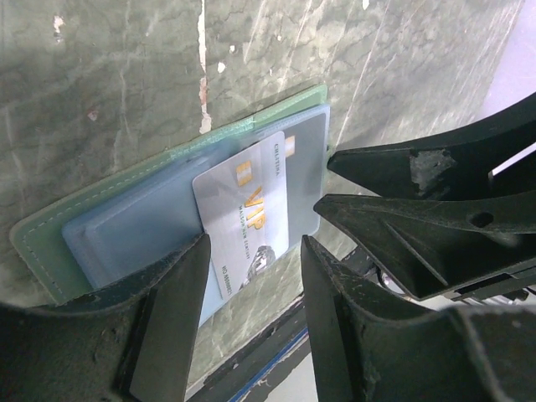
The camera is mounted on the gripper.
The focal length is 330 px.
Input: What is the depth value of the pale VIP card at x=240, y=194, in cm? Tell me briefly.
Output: Close to 16 centimetres.
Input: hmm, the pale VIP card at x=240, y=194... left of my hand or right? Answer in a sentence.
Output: Pretty sure it's left.
